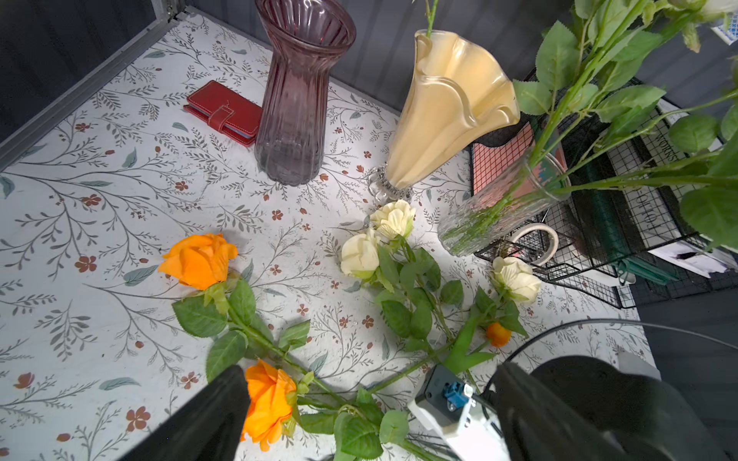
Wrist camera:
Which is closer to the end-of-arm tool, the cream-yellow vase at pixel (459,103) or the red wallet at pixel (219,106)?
Closer one's the cream-yellow vase.
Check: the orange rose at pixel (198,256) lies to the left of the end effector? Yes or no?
Yes
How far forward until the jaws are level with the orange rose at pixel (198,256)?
Around 17.2 cm to go.
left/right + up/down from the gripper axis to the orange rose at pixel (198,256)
The sideways and vertical offset from the gripper's axis to the orange rose at pixel (198,256) is 18.1 cm left and 6.0 cm down.
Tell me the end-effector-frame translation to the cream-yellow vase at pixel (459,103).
Move the gripper 9.5 cm right, 7.7 cm up and 23.4 cm forward.
